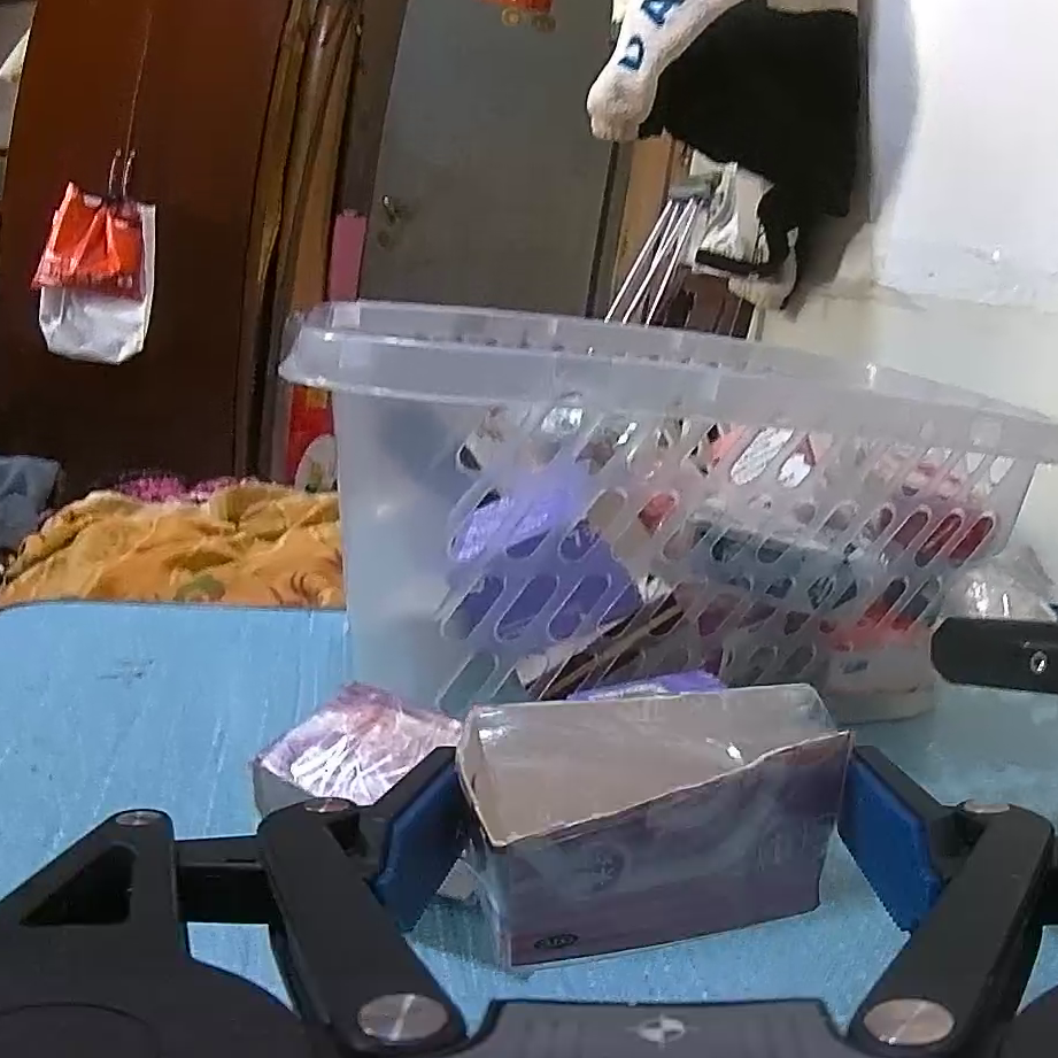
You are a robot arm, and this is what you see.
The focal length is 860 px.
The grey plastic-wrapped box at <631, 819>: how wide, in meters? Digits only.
0.040

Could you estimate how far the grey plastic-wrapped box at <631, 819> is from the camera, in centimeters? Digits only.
12.1

